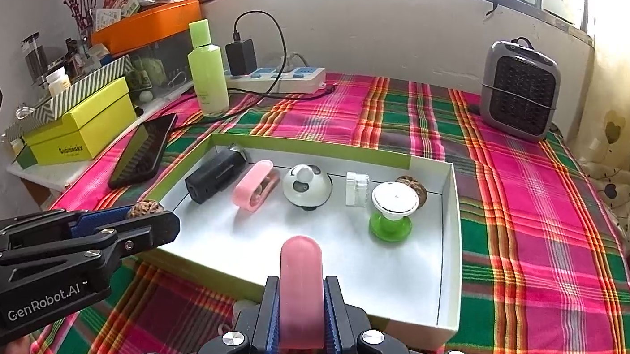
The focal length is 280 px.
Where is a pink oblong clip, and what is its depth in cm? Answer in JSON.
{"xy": [259, 181], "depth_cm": 22.8}
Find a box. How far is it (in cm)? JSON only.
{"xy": [82, 132], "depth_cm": 34.0}
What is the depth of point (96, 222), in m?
0.14
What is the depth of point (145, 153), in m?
0.32
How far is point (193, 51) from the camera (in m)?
0.33
